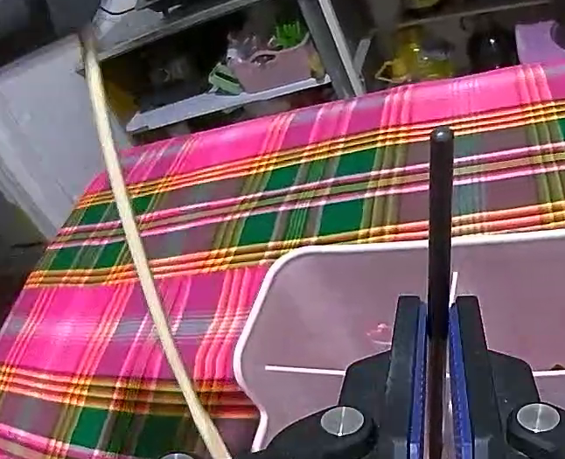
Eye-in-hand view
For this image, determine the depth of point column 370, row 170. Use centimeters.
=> I'd estimate 48.2 centimeters.
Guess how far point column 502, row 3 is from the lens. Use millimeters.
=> Approximately 1300 millimeters.
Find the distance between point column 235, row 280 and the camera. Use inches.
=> Estimated at 17.9 inches.
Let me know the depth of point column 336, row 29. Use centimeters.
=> I'd say 122.9 centimeters.
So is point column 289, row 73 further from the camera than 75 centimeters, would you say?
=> yes
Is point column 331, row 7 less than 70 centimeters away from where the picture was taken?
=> no
